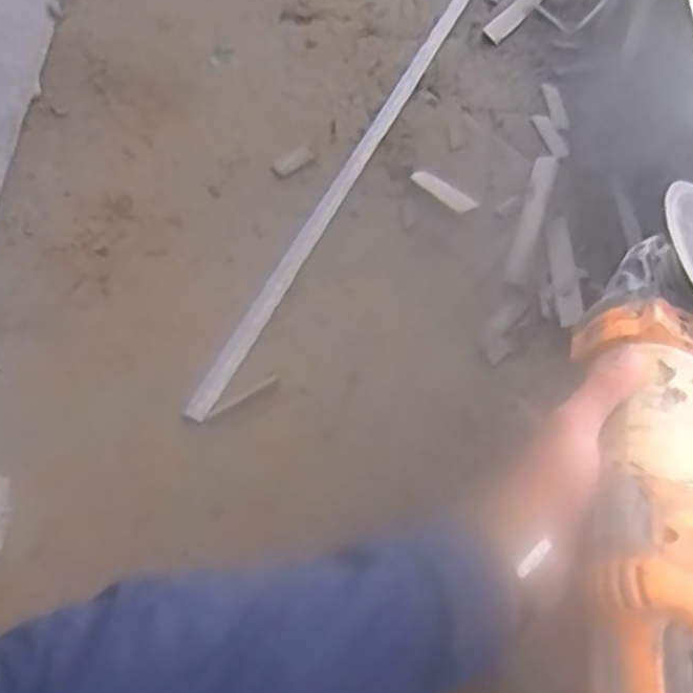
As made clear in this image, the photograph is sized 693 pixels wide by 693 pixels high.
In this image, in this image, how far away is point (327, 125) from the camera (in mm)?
858

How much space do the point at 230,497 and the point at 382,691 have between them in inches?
12.35

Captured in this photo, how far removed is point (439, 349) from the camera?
696mm

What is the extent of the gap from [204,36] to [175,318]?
405 mm

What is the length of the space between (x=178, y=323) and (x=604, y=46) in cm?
55.3

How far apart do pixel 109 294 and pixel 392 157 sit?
33.8 cm

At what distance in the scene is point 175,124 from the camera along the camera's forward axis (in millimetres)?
869

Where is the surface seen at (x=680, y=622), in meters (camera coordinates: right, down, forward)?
(0.148, 0.122, 0.344)

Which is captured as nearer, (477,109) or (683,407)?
(683,407)

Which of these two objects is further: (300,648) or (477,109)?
(477,109)

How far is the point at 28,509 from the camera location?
1.944 feet

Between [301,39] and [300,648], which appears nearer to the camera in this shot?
[300,648]

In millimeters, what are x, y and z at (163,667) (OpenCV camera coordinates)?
(-65, 114, 273)

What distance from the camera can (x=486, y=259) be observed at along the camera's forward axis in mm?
744

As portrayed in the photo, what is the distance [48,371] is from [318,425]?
24.5 centimetres

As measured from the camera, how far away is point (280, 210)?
80.4cm

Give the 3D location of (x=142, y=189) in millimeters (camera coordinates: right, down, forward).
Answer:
(-213, -164, 803)

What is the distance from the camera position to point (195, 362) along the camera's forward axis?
69.6cm

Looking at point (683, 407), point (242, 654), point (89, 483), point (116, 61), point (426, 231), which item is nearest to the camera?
point (242, 654)

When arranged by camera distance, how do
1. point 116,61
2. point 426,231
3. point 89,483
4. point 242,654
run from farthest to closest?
point 116,61 → point 426,231 → point 89,483 → point 242,654

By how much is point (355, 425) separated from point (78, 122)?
0.488 meters

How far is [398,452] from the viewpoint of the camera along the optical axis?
63.3cm

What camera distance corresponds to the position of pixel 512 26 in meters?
0.956
